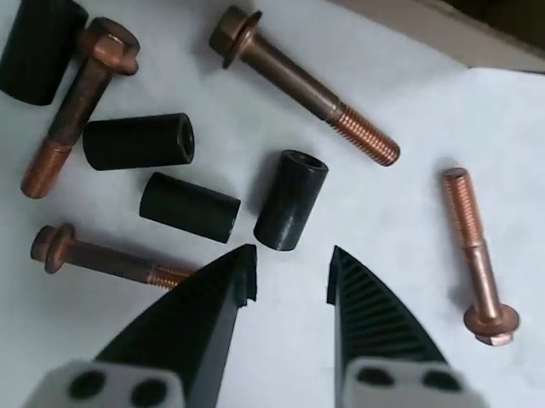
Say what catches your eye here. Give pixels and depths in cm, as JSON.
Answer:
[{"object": "lone bolt", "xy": [477, 251], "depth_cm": 14.9}, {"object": "crosswise sleeve", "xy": [189, 207], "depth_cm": 14.0}]

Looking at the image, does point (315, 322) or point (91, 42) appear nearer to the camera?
point (91, 42)

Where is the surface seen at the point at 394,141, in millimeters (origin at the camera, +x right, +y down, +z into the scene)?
(41, -23, 138)

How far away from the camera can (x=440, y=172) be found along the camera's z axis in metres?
0.146

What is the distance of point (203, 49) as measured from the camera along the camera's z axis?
0.435 feet

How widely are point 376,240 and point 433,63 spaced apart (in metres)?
0.070

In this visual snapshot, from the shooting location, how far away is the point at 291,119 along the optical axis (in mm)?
141

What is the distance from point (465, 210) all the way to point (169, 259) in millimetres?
121

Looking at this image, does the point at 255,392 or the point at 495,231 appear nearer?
the point at 495,231

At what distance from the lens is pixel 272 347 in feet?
0.599

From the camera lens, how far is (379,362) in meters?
0.080

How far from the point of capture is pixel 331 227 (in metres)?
0.157

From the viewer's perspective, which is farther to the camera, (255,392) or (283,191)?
(255,392)

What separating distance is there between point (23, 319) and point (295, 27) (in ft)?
0.583

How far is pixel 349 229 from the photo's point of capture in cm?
15.7

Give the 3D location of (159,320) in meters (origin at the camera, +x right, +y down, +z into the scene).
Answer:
(-0.030, 0.029, 0.095)

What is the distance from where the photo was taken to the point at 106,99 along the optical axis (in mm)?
141

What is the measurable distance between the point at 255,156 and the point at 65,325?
0.124 meters
